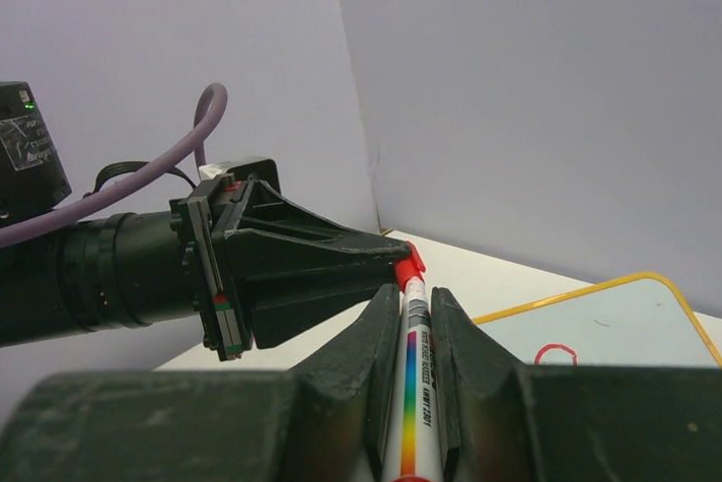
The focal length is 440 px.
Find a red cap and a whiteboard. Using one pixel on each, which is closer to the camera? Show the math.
Red cap: pixel (410, 268), depth ≈ 20.2 cm
Whiteboard: pixel (622, 322), depth ≈ 36.0 cm
Comparison: 20.2 < 36.0
Closer: red cap
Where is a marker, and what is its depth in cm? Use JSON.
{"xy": [413, 459], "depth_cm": 7.6}
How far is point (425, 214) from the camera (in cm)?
88.5
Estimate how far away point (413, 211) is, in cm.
90.4
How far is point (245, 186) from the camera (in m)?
0.255
